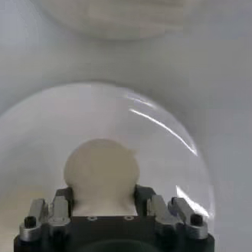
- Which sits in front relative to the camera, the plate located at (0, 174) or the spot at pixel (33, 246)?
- the spot at pixel (33, 246)
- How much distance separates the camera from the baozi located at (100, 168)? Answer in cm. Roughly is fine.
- 22 cm
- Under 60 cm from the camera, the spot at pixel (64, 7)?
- yes
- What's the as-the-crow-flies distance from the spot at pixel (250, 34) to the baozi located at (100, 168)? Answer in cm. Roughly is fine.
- 30 cm
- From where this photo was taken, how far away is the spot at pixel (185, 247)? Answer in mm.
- 143 mm
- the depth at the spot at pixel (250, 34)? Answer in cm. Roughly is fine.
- 38 cm
